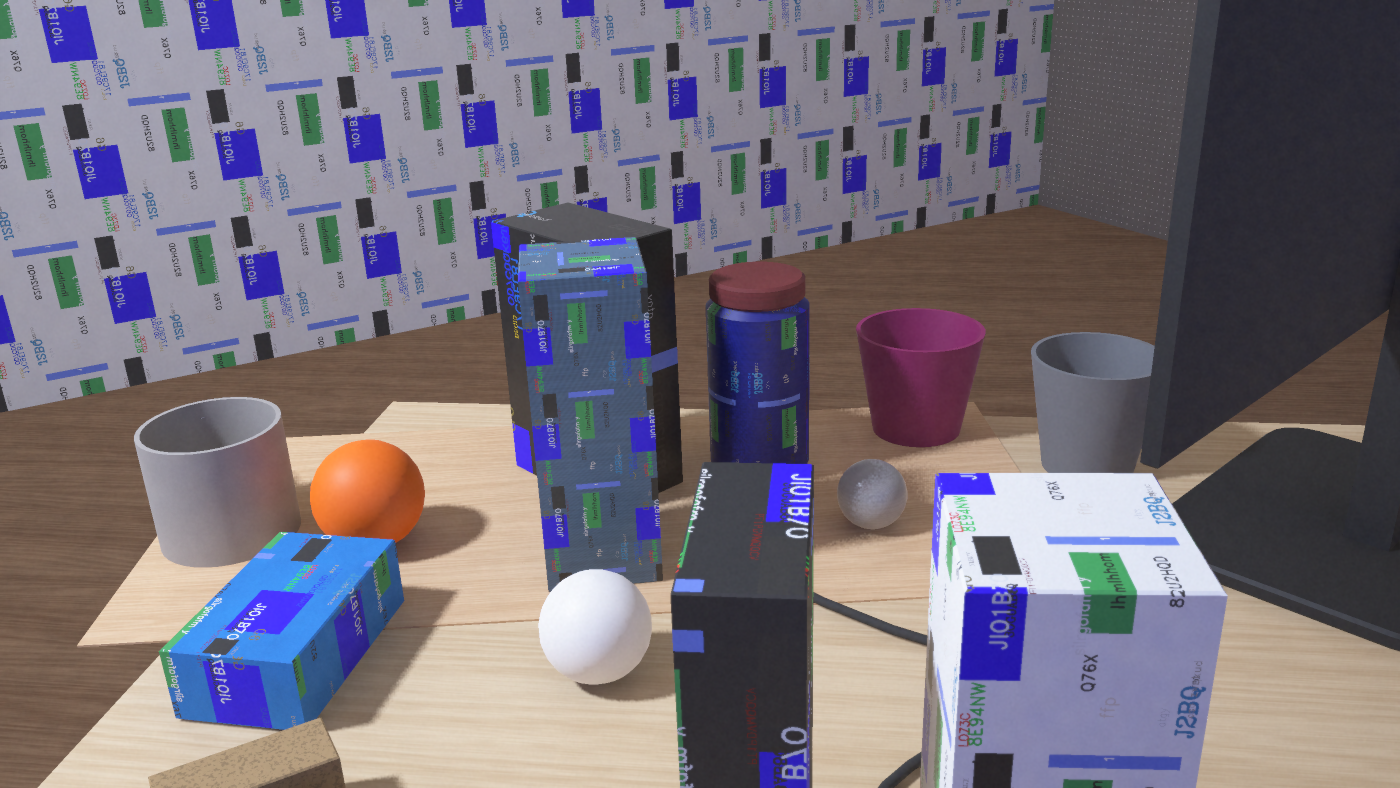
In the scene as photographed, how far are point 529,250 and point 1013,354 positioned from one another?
102.28 inches

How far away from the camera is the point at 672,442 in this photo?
0.779m

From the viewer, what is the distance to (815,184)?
3.940 metres

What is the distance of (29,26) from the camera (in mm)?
2720

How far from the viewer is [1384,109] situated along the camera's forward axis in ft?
1.805

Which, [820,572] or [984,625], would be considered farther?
[820,572]

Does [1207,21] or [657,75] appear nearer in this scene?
[1207,21]

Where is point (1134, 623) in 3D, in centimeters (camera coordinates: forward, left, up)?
(30.1, -11.0, -5.8)

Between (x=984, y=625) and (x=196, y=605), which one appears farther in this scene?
(x=196, y=605)

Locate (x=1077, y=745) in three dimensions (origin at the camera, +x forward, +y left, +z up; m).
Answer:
(0.317, -0.101, -0.094)

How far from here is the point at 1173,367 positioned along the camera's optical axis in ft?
1.516

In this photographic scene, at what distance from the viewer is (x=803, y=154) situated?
12.720ft

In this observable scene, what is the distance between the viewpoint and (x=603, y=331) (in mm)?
621

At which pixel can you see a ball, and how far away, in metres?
(872, 494), 0.707 metres

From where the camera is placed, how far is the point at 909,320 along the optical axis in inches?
34.34

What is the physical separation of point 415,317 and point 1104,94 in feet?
8.010

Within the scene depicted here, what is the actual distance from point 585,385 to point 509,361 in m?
0.176

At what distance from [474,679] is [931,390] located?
37.0 cm
